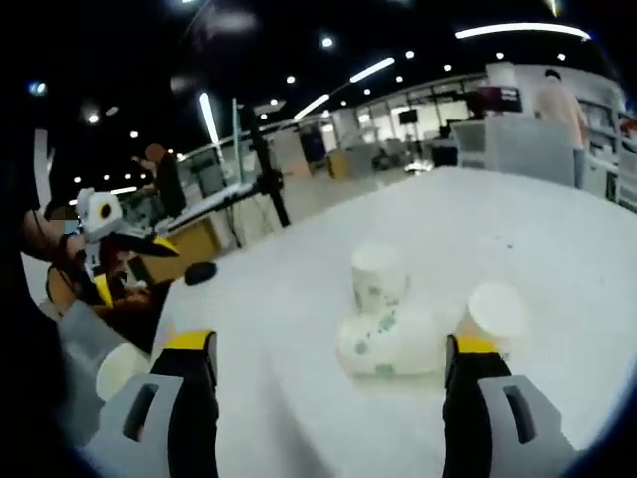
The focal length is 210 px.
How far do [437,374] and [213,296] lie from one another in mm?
387

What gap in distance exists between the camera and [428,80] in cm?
354.2

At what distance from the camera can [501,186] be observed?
19.76 inches

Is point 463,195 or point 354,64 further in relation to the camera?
point 354,64

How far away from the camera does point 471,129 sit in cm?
124.8

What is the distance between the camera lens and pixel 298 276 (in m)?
0.35

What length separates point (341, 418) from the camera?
0.13 metres

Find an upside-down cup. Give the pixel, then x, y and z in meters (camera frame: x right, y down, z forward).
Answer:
(378,277), at (0.043, 0.030, 0.179)

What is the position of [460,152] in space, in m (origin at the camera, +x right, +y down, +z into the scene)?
(1.165, -0.799, 1.499)

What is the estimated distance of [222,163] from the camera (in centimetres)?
481.7

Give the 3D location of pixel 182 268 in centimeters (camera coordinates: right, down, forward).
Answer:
(-134.3, 23.8, 158.3)

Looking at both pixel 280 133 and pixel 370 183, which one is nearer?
pixel 370 183

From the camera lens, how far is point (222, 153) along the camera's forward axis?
4.73 meters

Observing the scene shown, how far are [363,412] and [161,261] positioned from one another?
2.07 meters

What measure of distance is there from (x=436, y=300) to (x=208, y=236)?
1.85 m

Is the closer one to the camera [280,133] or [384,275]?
[384,275]

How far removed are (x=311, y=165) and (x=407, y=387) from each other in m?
5.55

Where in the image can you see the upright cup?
(121, 370)

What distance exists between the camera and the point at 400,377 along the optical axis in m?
0.15
